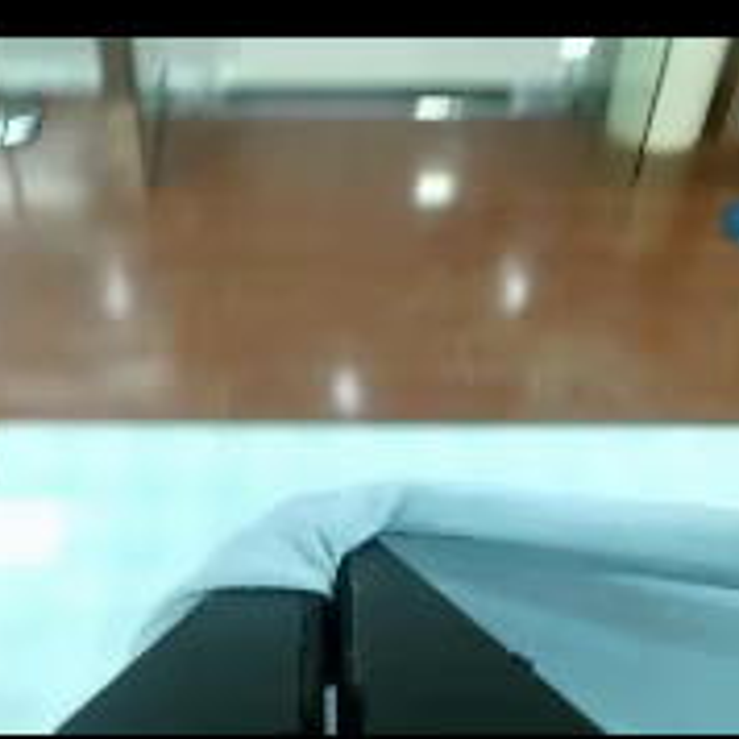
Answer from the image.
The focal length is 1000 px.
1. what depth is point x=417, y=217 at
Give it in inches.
Somewhere near 47.9 in.
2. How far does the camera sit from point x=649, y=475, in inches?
I'd estimate 36.4 in.
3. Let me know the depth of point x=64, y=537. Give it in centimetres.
About 84.2 cm.
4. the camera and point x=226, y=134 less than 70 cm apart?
No
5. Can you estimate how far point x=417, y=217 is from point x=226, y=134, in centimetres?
Roughly 30.9 cm in a straight line.
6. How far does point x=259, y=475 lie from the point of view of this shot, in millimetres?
905 mm or so.
